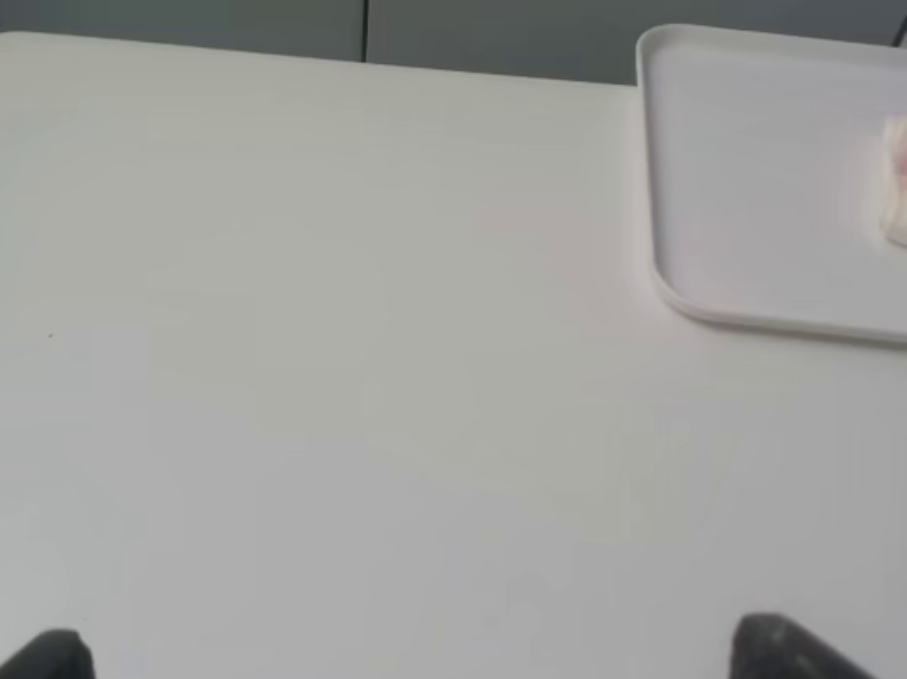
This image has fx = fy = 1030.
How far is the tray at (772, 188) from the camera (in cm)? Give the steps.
Physical span ≈ 14.3 cm
Edges: (648, 186), (894, 186)
Apparent span = 894 − 648 = 246 px
Distance = focal length × physical span ÷ apparent span = 1030 × 14.3 ÷ 246 = 59.9 cm
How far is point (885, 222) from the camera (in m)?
0.58
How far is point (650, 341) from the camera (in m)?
0.52
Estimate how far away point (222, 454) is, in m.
0.45
